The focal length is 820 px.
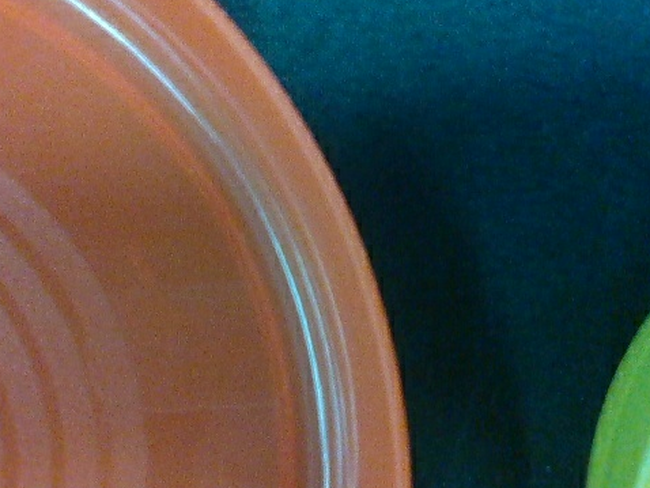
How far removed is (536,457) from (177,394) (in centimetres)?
5.4

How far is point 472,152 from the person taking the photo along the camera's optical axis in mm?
124

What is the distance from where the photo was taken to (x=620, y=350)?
0.123 metres

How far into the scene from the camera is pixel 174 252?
0.121 meters

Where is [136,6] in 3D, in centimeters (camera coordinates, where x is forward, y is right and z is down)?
(11.0, -2.5, -3.2)

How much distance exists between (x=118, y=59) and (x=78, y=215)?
24 millimetres

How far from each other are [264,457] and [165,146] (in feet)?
0.157

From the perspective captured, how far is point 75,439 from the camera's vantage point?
12.2 centimetres

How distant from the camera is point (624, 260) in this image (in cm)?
12.3

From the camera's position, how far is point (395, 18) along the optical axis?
4.87 inches

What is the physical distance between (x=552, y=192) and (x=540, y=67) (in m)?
0.019

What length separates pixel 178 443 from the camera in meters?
0.121

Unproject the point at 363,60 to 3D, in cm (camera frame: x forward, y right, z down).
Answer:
(12.4, 0.6, -2.7)

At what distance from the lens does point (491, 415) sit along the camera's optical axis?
0.405 ft

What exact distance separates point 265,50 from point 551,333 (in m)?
0.060

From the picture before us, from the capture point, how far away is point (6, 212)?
0.122m

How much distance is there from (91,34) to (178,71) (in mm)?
16

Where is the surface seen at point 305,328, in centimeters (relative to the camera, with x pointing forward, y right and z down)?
(11.5, -0.3, 1.2)
